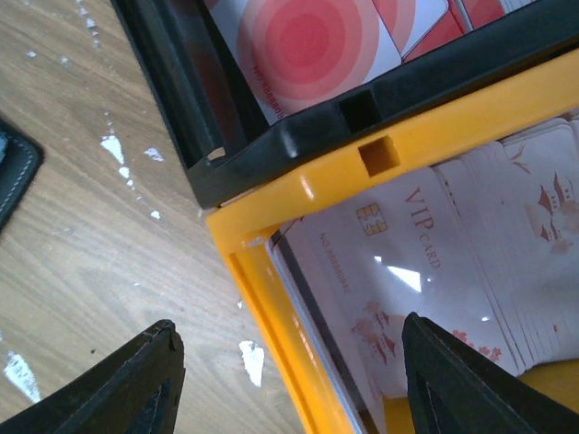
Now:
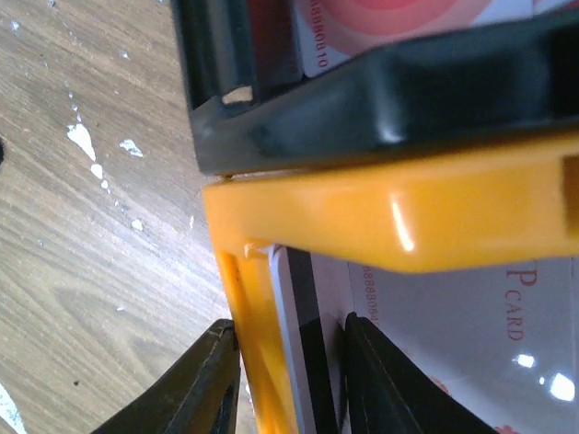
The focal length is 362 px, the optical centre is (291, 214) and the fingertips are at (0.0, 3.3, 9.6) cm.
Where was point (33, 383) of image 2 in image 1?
[52, 354]
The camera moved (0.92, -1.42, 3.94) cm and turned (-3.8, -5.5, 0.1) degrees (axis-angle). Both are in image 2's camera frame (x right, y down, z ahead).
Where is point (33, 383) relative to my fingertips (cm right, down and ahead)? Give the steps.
Same point in image 1: (52, 354)
Lens distortion: small
With the camera's turn undone = (52, 354) rotated by (3.8, 5.5, -0.1) degrees = (104, 321)
Shift in x = 104 - 33 = 71 px
Pixels from centre = 104 - 291 = -187 px
Depth = (focal length × move right - pixels from centre × move ahead) / shift = (362 × 0.92 - (-187) × 3.94) / 71 = (333.04 - (-736.78)) / 71 = 1069.82 / 71 = 15.1 cm
Right of the camera ≈ -10.9 cm
Down from the camera ≈ 7.2 cm
Offset = (right, down, depth) - fingertips = (-10.9, 7.2, 15.1) - (0.0, 3.3, 9.6) = (-10.9, 3.9, 5.5) cm
If I closed now, would that point be between the fingertips? no
